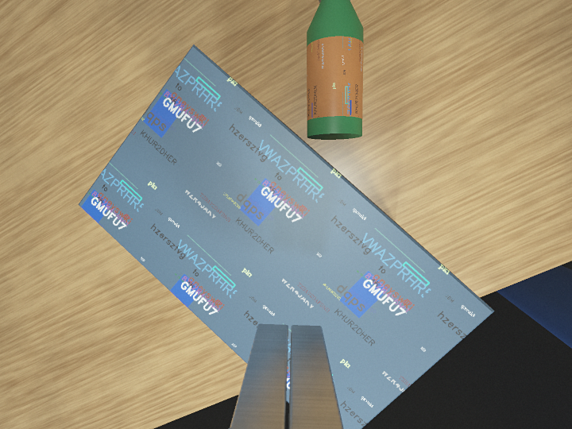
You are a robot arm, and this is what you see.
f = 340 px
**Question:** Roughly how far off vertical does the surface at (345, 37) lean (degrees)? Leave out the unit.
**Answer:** 68

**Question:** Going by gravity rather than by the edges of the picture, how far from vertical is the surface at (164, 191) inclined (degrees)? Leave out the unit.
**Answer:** 90

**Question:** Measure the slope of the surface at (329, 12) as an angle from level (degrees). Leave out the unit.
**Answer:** 28

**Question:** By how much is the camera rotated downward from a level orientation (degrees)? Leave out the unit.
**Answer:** 78

